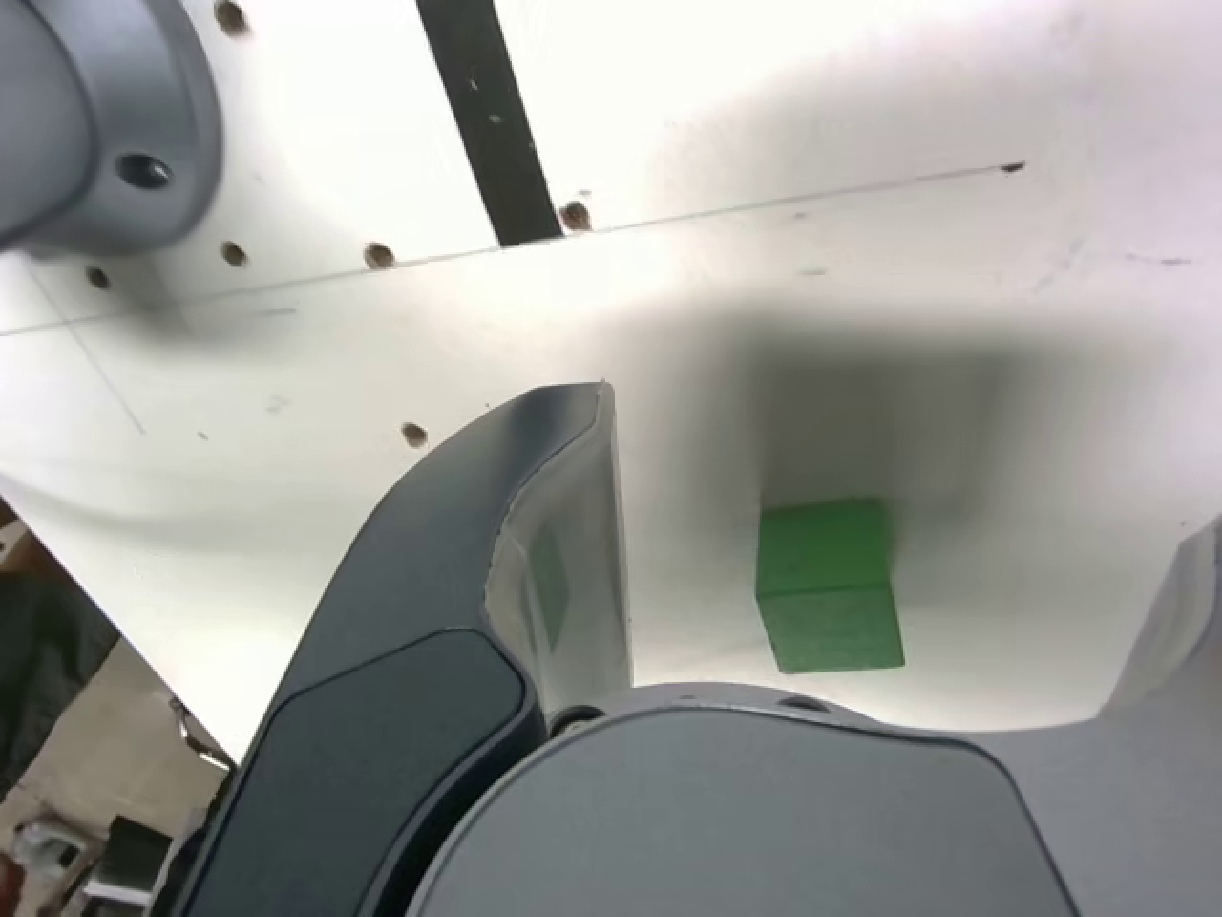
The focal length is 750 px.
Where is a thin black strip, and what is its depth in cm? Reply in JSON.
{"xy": [487, 117], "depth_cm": 19.7}
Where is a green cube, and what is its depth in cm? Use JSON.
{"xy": [827, 583], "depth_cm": 22.3}
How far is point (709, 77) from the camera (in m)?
0.18
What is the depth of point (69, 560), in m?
0.36
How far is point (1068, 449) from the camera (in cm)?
22.1
